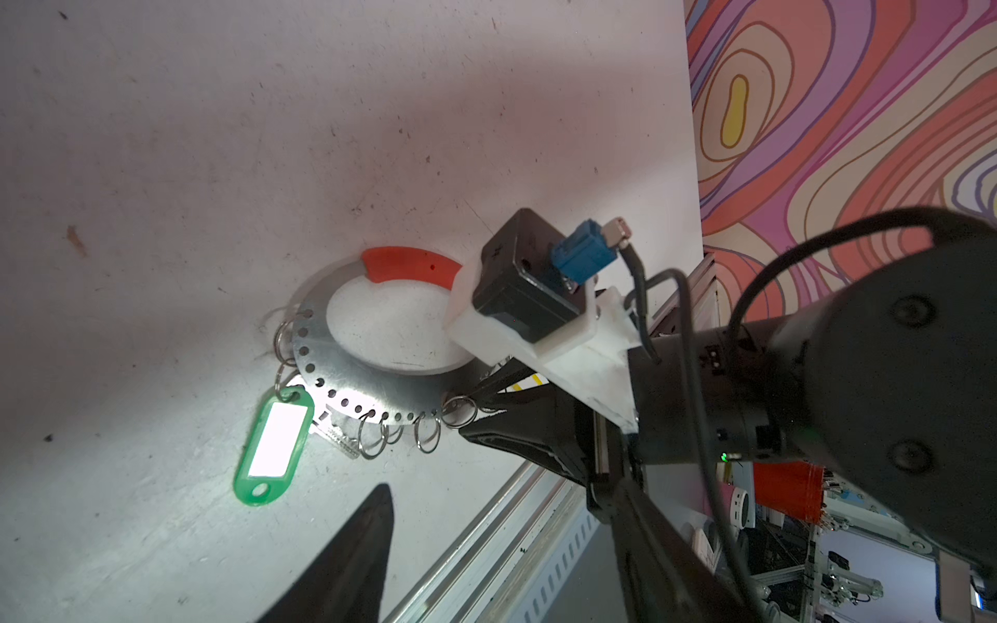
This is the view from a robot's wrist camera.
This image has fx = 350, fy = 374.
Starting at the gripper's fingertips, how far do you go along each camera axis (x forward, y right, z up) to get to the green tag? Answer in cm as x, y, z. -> [6.3, -10.0, -0.5]
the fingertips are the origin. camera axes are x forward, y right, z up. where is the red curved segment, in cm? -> [9.9, -6.0, 7.3]
